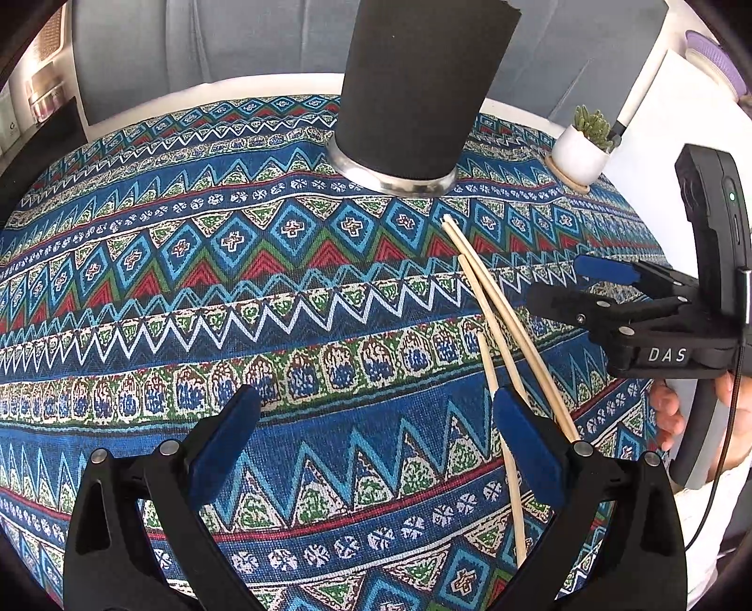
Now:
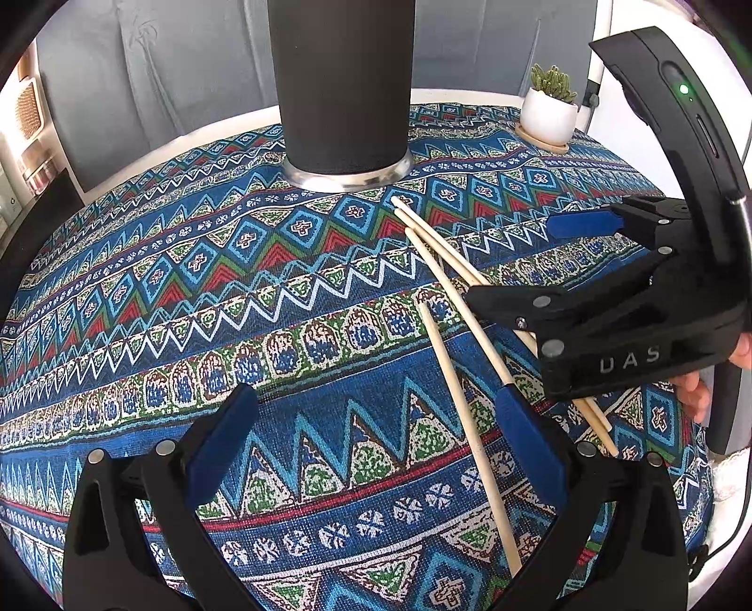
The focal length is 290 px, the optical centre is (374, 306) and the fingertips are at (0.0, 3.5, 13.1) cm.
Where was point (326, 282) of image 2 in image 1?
[380, 295]
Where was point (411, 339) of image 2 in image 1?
[455, 366]
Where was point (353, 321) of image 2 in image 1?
[407, 343]
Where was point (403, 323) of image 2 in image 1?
[449, 350]
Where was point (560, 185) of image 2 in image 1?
[581, 231]
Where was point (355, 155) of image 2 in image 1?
[410, 159]
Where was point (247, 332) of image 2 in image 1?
[300, 338]
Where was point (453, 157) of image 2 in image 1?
[492, 179]
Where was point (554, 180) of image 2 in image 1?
[577, 225]
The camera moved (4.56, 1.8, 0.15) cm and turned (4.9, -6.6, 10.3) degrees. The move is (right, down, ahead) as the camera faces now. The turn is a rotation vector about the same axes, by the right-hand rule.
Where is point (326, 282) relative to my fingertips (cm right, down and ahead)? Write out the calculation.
In image 1: (380, 295)
Lens distortion: small
With the camera's turn undone = (380, 295) rotated by (-4.9, 6.6, -10.3) degrees = (414, 316)
Shift in x = 414 − 326 = 88 px
Pixels from centre = 414 − 374 = 40 px
Depth = (focal length × move right − pixels from centre × move ahead) / shift = (290 × 4.56 − 40 × 0.15) / 88 = (1322.4 − 6) / 88 = 1316.4 / 88 = 15.0 cm
Right of the camera = (x − centre x) × depth / focal length = (326 − 374) × 15.0 / 290 = -2.5 cm
Down from the camera = (y − centre y) × depth / focal length = (282 − 306) × 15.0 / 290 = -1.2 cm
Offset = (right, down, depth) − fingertips = (-2.5, -1.2, 15.0) − (0.0, 3.5, 13.1) = (-2.5, -4.7, 1.9) cm
Would closing now pinch that exact spot? no
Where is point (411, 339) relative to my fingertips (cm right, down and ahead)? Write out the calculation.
In image 1: (455, 366)
Lens distortion: small
With the camera's turn undone = (455, 366) rotated by (-4.9, 6.6, -10.3) degrees = (507, 376)
Shift in x = 507 − 411 = 96 px
Pixels from centre = 507 − 374 = 133 px
Depth = (focal length × move right − pixels from centre × move ahead) / shift = (290 × 4.56 − 133 × 0.15) / 96 = (1322.4 − 19.95) / 96 = 1302.45 / 96 = 13.6 cm
Right of the camera = (x − centre x) × depth / focal length = (411 − 374) × 13.6 / 290 = 1.7 cm
Down from the camera = (y − centre y) × depth / focal length = (339 − 306) × 13.6 / 290 = 1.5 cm
Offset = (right, down, depth) − fingertips = (1.7, 1.5, 13.6) − (0.0, 3.5, 13.1) = (1.7, -2.0, 0.5) cm
Would closing now pinch that exact spot? maybe
